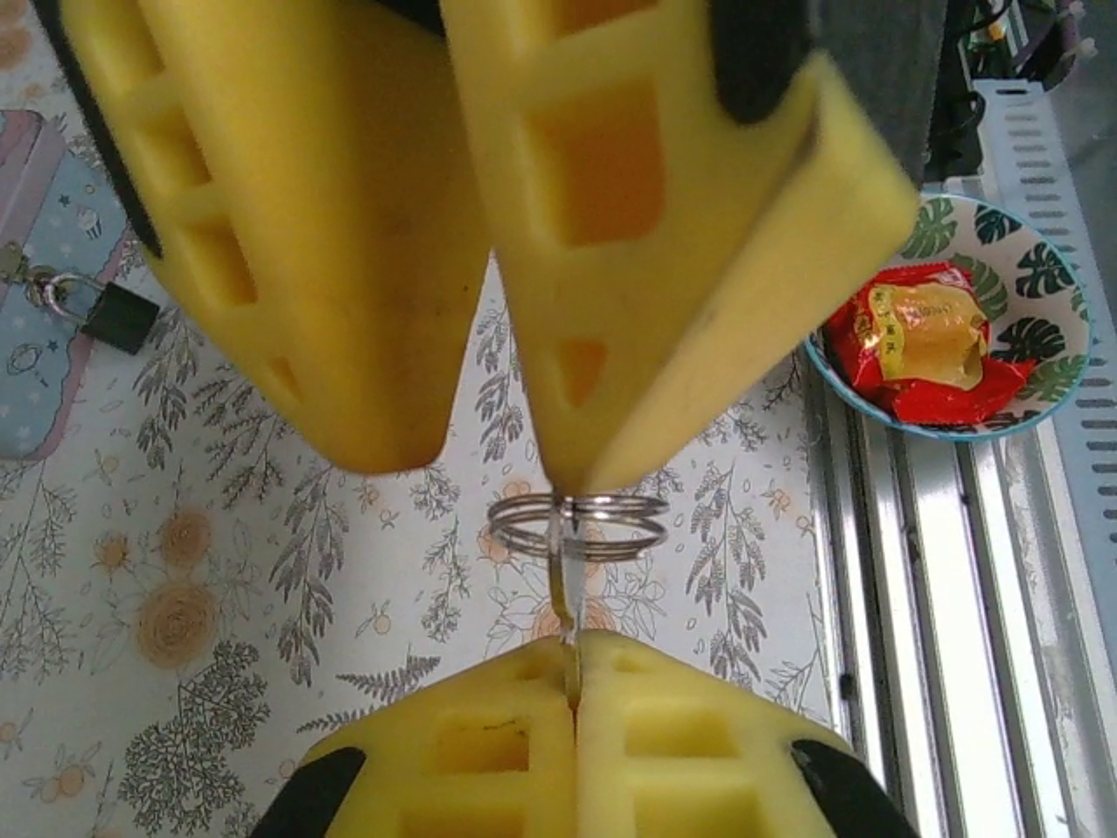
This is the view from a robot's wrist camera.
(1) Not the length, the width: how wide is the padlock at (x=123, y=318)?
A) 4 cm
B) 3 cm
Solution: B
